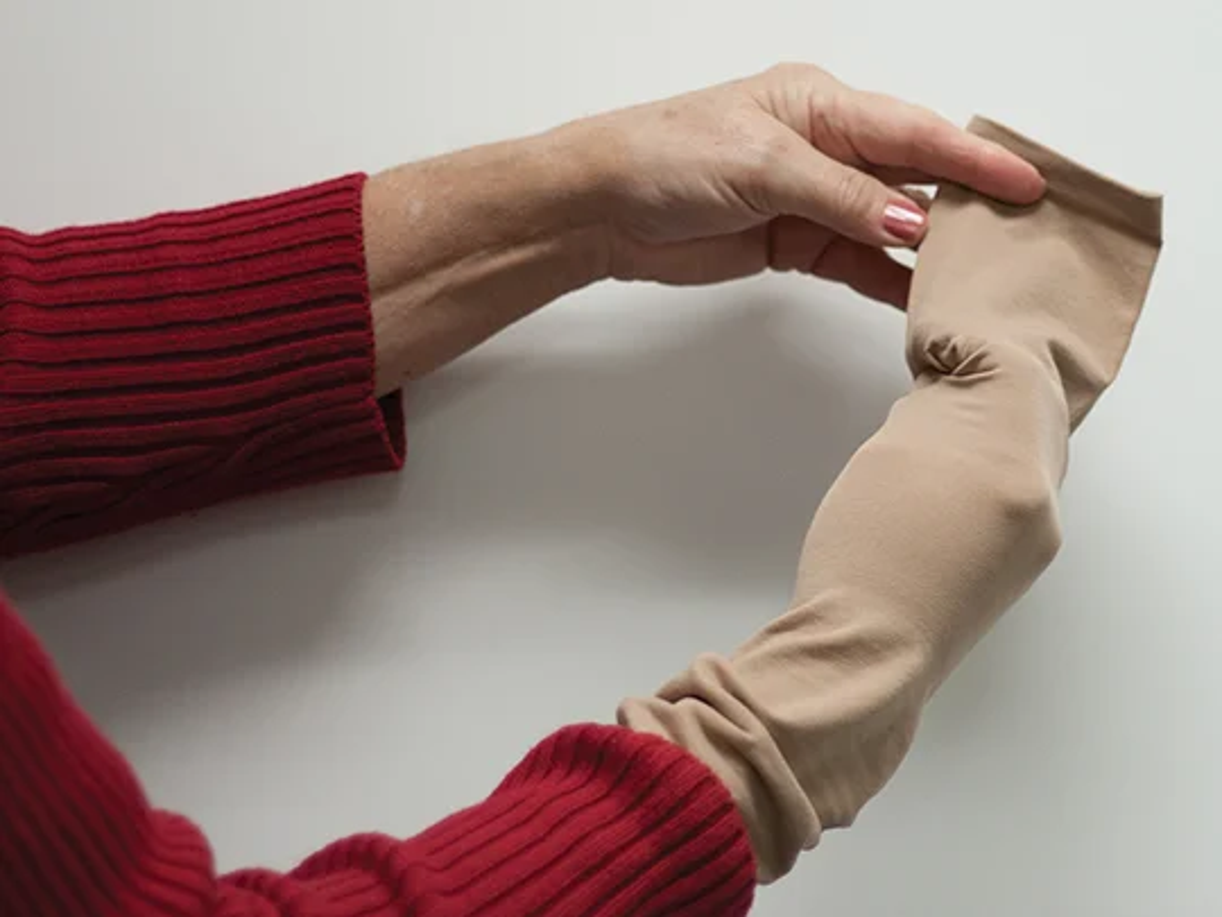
[request] I'd like the distance from the camera to the beige compression stocking. A rough figure will do. Reply in plain English.
[reply] That's 0.75 metres.
